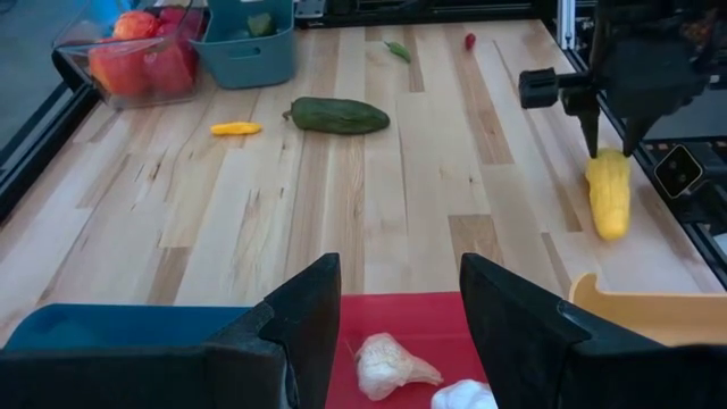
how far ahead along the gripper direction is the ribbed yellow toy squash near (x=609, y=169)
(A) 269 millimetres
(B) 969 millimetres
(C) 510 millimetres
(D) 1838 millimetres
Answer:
(A)
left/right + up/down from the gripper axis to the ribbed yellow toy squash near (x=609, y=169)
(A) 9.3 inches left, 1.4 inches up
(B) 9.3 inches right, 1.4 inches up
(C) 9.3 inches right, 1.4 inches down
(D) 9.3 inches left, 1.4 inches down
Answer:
(C)
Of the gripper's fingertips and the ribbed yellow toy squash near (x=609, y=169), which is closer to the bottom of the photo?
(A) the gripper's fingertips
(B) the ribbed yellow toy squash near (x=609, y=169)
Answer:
(A)
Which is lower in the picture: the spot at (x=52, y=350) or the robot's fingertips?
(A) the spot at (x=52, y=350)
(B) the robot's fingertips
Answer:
(A)
